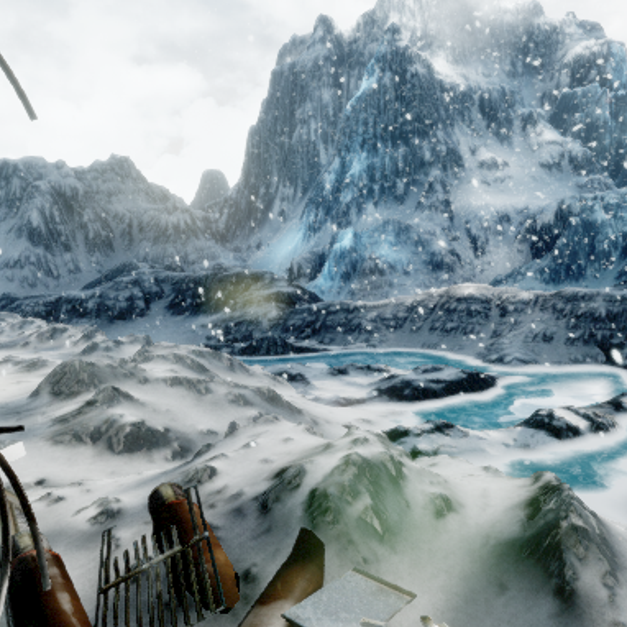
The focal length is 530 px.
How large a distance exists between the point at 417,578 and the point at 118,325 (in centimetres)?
1891

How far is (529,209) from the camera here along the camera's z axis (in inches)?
1221

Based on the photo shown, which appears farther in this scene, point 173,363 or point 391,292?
point 391,292

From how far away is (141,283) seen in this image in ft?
78.3

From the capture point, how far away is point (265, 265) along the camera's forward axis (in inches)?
1649

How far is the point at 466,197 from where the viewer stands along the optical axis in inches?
1392

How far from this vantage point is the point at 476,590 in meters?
2.68

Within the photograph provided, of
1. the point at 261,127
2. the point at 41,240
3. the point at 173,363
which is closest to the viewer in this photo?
the point at 173,363

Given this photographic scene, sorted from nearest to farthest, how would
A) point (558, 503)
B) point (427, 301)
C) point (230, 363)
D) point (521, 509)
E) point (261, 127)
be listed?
point (558, 503)
point (521, 509)
point (230, 363)
point (427, 301)
point (261, 127)

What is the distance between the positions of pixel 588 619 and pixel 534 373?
9.59 m

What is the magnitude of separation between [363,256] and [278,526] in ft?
85.1

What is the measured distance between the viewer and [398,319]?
1657cm

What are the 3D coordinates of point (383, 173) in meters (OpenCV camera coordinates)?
(4.77, -9.69, 37.60)

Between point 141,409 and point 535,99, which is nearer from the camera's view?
point 141,409

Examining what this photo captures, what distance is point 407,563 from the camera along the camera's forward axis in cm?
282

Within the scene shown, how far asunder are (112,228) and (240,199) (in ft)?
53.4

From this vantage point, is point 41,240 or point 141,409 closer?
point 141,409

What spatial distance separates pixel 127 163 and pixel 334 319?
32.4 meters

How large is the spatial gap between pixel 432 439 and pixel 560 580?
4.27 metres

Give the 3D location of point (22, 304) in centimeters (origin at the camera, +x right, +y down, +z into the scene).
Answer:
(-1576, -46, 2770)

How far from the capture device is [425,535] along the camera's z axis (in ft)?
9.97

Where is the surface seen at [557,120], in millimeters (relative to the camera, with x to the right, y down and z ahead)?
(19120, -15089, 43507)

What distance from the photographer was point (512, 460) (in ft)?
21.8
